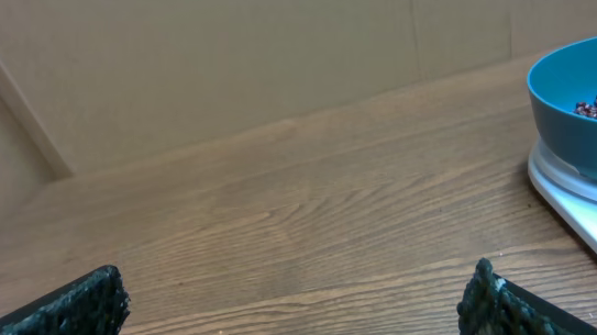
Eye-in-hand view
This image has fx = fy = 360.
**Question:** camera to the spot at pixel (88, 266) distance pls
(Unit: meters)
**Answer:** Looks like 0.428 meters.

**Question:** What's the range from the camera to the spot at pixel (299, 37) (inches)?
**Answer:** Looks like 22.0 inches.

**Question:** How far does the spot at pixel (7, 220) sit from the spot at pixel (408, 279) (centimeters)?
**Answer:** About 66.4 centimeters.

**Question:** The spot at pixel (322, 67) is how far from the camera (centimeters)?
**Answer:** Close to 58.3 centimeters.

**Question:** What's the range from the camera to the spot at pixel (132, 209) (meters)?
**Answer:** Approximately 0.514 meters.

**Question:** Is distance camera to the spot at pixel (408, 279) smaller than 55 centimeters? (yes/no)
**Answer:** yes

